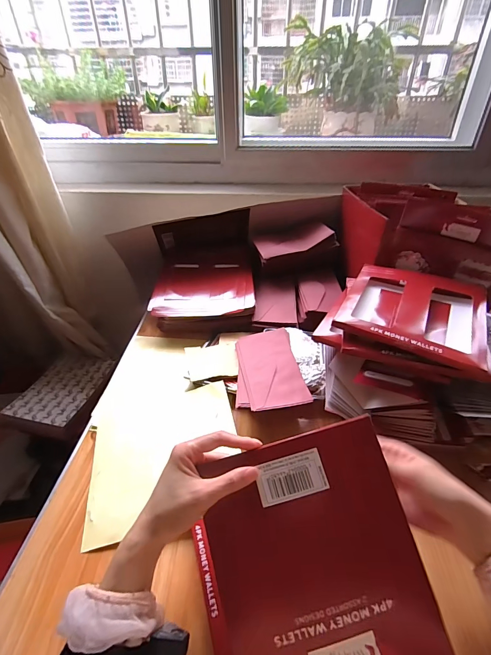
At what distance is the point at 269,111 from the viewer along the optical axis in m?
1.22

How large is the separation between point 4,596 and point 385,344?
0.54 metres

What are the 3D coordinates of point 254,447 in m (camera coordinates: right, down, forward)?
(0.009, 0.128, 0.361)

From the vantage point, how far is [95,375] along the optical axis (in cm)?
101.1

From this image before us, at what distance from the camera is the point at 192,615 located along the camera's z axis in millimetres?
356

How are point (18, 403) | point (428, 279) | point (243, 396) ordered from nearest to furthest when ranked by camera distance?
point (243, 396)
point (428, 279)
point (18, 403)

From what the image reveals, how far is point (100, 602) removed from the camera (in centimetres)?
29.6

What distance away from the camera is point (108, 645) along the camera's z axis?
10.93 inches

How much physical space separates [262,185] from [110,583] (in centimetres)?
87.8

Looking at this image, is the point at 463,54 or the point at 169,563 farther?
the point at 463,54

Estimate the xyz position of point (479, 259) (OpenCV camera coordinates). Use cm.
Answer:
(40.9, -11.8, 59.2)

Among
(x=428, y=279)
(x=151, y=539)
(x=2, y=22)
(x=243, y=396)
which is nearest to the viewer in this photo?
(x=151, y=539)

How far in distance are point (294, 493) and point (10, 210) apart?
87.2cm

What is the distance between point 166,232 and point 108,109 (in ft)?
2.29

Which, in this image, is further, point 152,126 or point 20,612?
point 152,126

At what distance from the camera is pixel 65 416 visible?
0.87 metres

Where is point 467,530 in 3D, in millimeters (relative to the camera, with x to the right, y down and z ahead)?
(215, 197, 328)

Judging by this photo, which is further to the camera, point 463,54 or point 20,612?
point 463,54

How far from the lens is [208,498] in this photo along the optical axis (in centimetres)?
33.4

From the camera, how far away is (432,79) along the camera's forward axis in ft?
3.84

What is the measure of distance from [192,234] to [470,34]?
1098 mm

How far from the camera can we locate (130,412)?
1.834 feet

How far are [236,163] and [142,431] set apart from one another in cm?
69.2
